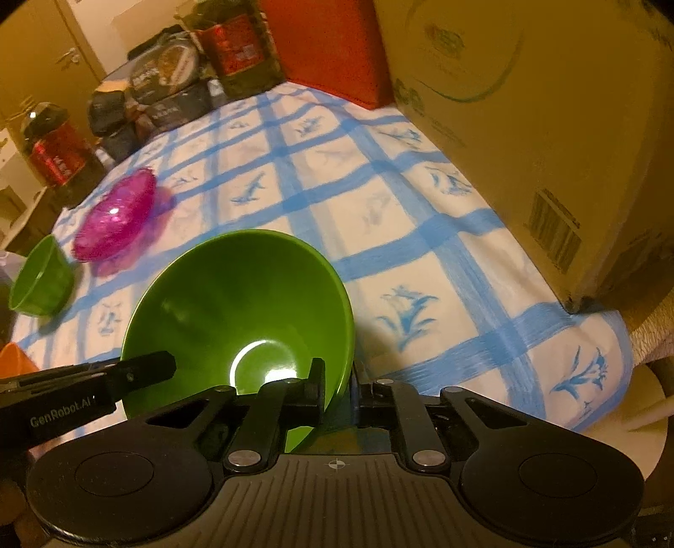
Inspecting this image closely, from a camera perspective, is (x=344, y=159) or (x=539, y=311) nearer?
(x=539, y=311)

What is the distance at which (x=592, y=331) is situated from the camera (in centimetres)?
19.1

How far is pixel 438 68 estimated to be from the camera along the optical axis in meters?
0.248

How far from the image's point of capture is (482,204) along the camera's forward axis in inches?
11.47

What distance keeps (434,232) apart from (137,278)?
0.361m

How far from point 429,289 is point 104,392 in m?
0.241

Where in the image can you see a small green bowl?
(40, 283)

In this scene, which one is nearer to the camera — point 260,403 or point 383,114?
point 260,403

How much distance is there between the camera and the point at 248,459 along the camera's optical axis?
0.055 meters

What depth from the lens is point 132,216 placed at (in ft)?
1.188

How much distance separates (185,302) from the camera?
0.188 metres

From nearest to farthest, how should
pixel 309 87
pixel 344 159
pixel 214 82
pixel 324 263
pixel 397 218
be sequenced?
pixel 324 263 → pixel 397 218 → pixel 344 159 → pixel 309 87 → pixel 214 82

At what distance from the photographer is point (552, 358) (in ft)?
0.627

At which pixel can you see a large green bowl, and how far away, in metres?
(236, 304), 0.200 metres

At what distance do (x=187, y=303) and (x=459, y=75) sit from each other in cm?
29.3

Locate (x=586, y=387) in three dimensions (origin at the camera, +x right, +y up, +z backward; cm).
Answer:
(19.5, -7.4, -17.8)

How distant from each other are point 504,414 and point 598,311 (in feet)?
0.711

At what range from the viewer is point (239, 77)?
57.0cm

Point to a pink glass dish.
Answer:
(114, 215)

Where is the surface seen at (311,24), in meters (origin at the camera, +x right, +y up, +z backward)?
(-0.040, 0.448, -0.387)
